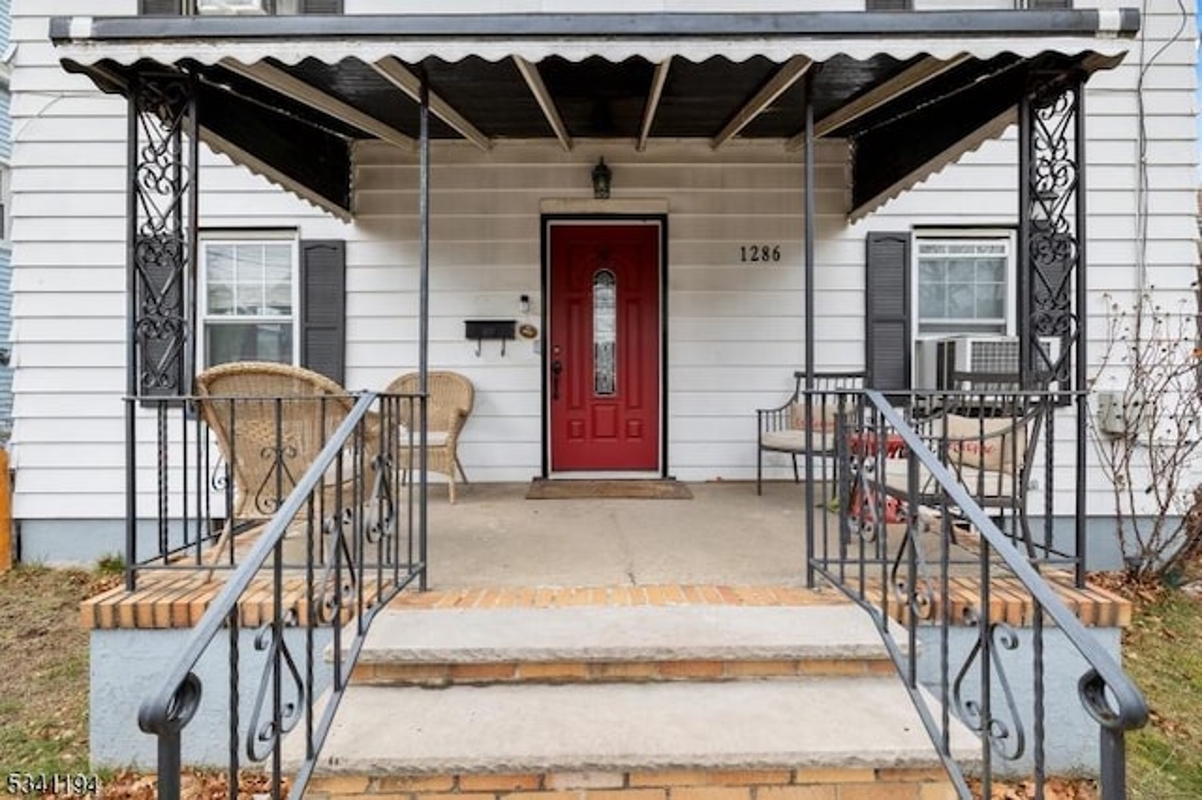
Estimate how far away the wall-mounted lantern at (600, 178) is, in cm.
524.6
